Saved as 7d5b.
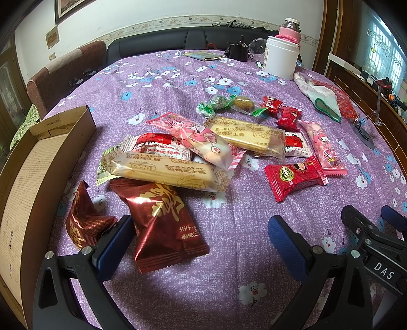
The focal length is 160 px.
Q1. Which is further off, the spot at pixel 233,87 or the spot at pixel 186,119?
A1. the spot at pixel 233,87

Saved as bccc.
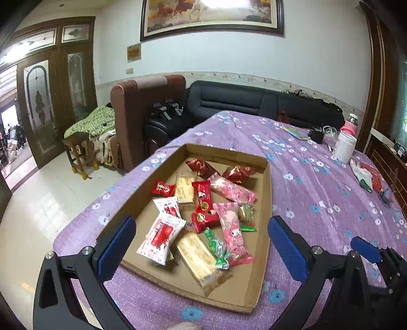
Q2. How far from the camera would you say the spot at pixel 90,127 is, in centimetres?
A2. approximately 161 cm

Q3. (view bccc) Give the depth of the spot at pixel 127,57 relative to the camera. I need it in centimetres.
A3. approximately 181 cm

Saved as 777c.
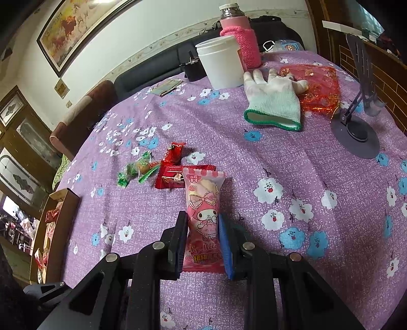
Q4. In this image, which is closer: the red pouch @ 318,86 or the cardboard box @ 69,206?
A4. the red pouch

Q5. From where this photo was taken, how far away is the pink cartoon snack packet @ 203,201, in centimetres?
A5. approximately 12 cm

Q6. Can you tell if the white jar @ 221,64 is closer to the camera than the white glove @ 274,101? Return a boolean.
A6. false

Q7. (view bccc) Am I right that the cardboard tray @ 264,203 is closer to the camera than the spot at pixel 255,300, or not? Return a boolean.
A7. false

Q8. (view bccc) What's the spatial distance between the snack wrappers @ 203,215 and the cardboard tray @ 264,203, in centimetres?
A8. approximately 11 cm

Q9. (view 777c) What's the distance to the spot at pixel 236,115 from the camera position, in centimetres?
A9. approximately 21 cm

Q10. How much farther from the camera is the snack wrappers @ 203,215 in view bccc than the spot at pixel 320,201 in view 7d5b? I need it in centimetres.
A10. 11 cm

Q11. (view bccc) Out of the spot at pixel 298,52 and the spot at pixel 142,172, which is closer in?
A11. the spot at pixel 142,172

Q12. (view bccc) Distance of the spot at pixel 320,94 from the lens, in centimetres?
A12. approximately 122 cm

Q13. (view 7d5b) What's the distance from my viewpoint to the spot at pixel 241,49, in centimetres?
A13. approximately 35 cm

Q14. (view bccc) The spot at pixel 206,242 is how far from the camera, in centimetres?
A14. approximately 21 cm

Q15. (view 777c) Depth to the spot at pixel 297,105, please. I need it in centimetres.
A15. approximately 16 cm

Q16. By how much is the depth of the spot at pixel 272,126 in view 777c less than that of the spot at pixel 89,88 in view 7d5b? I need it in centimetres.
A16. 12 cm

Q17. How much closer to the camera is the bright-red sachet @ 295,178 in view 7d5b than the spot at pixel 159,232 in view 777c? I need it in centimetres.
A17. 4 cm

